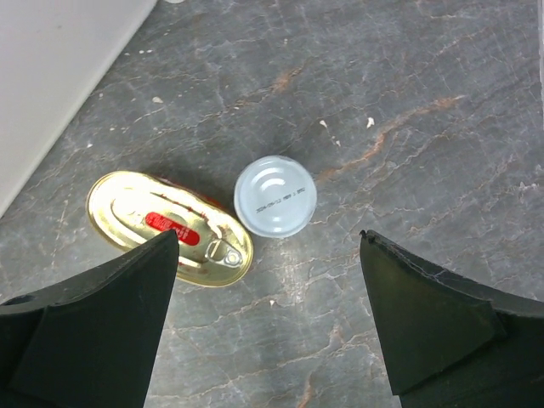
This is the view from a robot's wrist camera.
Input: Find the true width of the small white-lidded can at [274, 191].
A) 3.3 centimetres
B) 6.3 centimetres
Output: B) 6.3 centimetres
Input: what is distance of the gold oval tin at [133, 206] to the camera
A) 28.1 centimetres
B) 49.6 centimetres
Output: A) 28.1 centimetres
